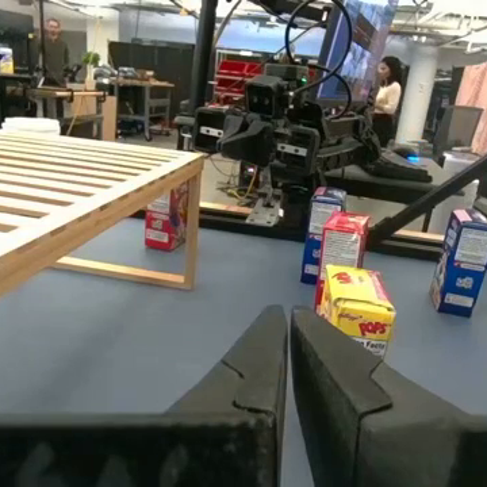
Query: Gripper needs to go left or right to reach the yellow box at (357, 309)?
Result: Right.
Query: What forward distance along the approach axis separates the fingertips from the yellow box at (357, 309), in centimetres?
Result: 15 centimetres.
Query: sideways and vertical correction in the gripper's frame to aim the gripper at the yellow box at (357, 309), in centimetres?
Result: Right 6 centimetres, then down 8 centimetres.
